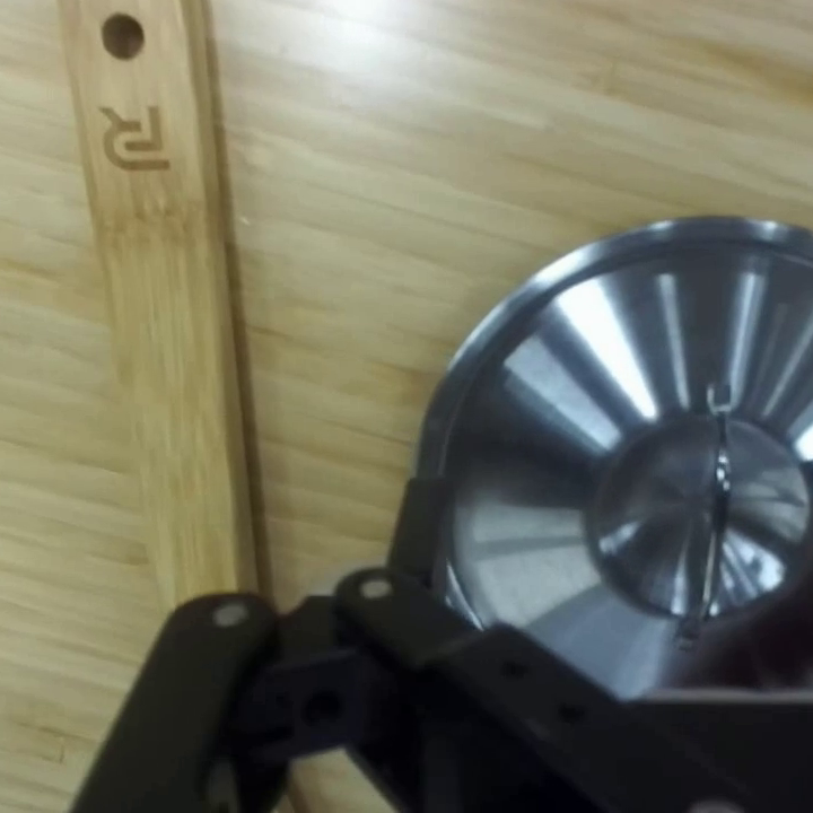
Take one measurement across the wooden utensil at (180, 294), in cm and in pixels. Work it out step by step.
Physical size ≈ 2.4 cm
Opposite edges: (108, 304), (234, 287)
Size in the image = sqrt((234 - 108)^2 + (304 - 287)^2) = 127 px
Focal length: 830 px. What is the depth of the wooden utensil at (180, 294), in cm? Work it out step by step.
Depth = focal length * physical size / size in the image = 830 * 2.4 / 127 = 15.7 cm
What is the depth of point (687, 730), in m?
0.089
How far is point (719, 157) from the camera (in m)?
0.158
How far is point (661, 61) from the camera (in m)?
0.154
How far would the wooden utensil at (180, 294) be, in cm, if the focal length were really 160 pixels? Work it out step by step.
Depth = focal length * physical size / size in the image = 160 * 2.4 / 127 = 3.0 cm
